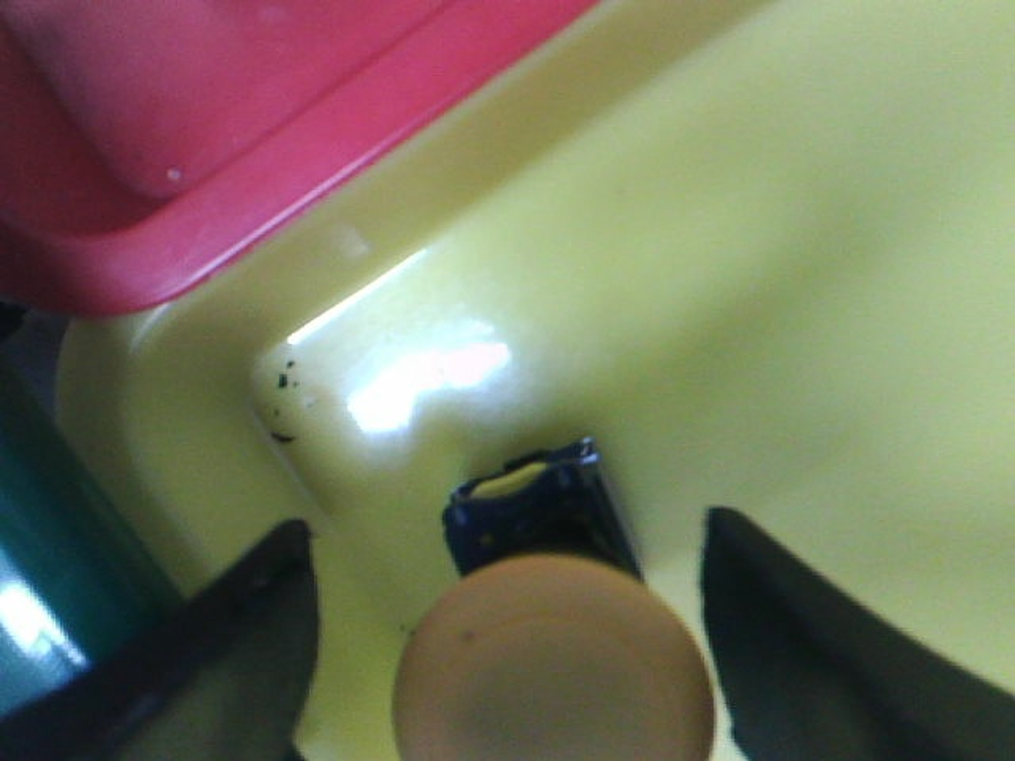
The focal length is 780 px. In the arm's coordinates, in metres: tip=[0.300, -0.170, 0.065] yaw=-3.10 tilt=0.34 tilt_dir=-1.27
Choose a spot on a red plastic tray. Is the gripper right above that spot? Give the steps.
Red plastic tray: at (175, 127)
Spot straight below the gripper: (521, 576)
Gap right in the picture ≈ -0.076 m
Gap up in the picture ≈ 0.082 m
Picture right, in the arm's axes = (cos(yaw), sin(yaw)) = (cos(-3.10), sin(-3.10)) = (-0.999, -0.042)
Picture up, in the arm's axes = (-sin(yaw), cos(yaw)) = (0.042, -0.999)
Move = gap right × picture right + gap up × picture up = -0.076 × (-0.999, -0.042) + 0.082 × (0.042, -0.999) = (0.079, -0.079) m
Goal = tip + move = (0.300, -0.170) + (0.079, -0.079) = (0.379, -0.249) m
Length of the move = √(0.079² + (-0.079)²) = 0.112 m
Lined up (within 0.02 m)? 0.112 ≥ 0.02, so no
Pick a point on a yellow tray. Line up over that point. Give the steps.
Yellow tray: at (706, 241)
Spot straight below the gripper: (521, 576)
Gap right in the picture ≈ 0.035 m
Gap up in the picture ≈ 0.055 m
Picture right, in the arm's axes = (cos(yaw), sin(yaw)) = (cos(-3.10), sin(-3.10)) = (-0.999, -0.042)
Picture up, in the arm's axes = (-sin(yaw), cos(yaw)) = (0.042, -0.999)
Move = gap right × picture right + gap up × picture up = 0.035 × (-0.999, -0.042) + 0.055 × (0.042, -0.999) = (-0.033, -0.056) m
Goal = tip + move = (0.300, -0.170) + (-0.033, -0.056) = (0.267, -0.226) m
Length of the move = √((-0.033)² + (-0.056)²) = 0.065 m
Lined up to begin with (within 0.02 m)? 0.065 ≥ 0.02, so no
